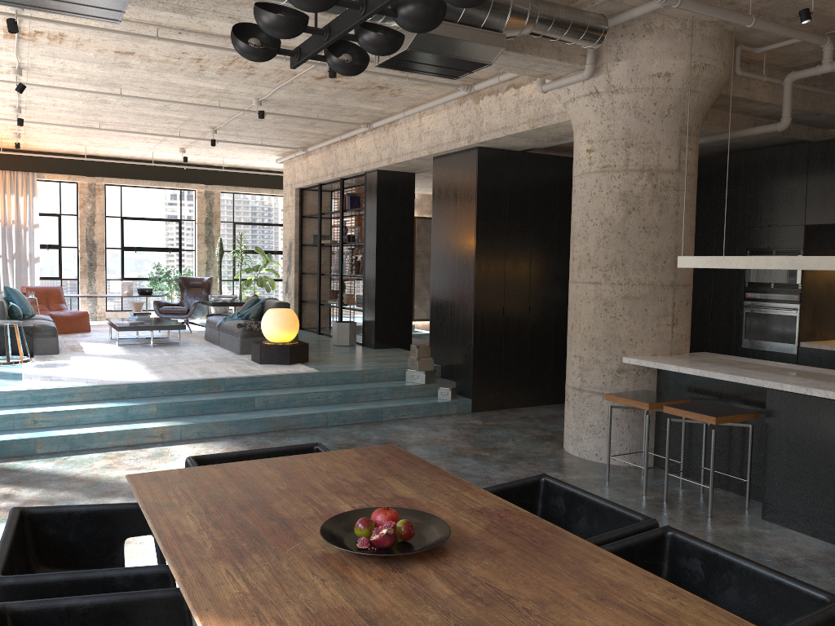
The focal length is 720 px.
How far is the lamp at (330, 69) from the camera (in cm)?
681.9
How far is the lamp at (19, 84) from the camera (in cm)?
760.2
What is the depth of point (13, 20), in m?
5.530
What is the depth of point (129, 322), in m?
10.244
